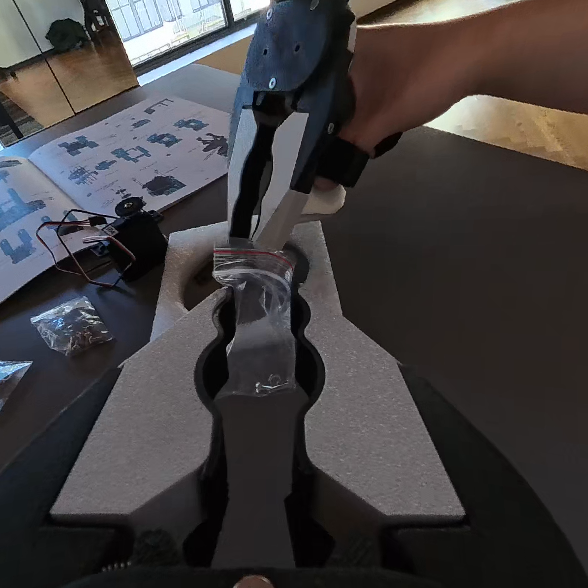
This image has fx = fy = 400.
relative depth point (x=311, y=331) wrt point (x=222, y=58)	-3288 millimetres
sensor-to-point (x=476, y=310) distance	230 millimetres
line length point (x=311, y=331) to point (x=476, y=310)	157 millimetres
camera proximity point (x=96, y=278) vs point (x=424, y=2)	point (x=96, y=278)
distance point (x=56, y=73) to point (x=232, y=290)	3012 millimetres
